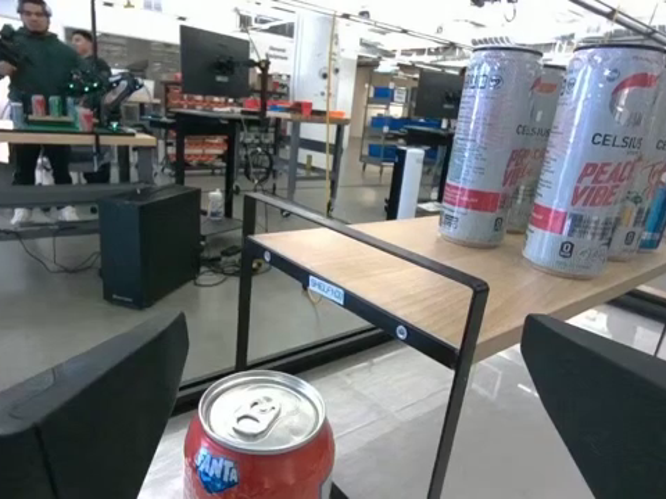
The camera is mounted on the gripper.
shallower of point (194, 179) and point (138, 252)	Point (138, 252).
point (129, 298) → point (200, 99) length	161 centimetres.
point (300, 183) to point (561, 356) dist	517 centimetres.
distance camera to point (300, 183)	518 centimetres.
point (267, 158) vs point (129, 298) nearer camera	Point (129, 298).
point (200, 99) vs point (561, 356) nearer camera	Point (561, 356).
